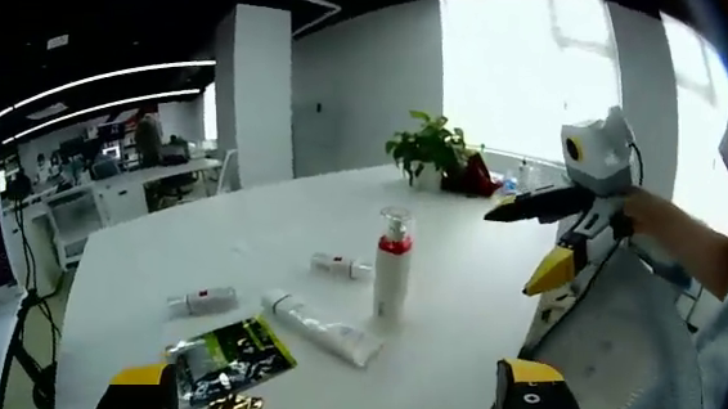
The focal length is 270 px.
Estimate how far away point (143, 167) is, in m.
2.869
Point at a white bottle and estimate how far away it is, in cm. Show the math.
Pixel: (395, 247)
Edges: (375, 263), (409, 266)
Span in pixels = √((409 - 375)² + (266 - 263)²) = 34 px
Actual span ≈ 4.4 cm
Depth = focal length × actual span / span in pixels = 270 × 4.4 / 34 = 34.9 cm
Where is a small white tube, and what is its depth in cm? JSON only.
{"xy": [351, 344], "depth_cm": 33.3}
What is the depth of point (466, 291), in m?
0.449
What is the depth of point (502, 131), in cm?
196.9
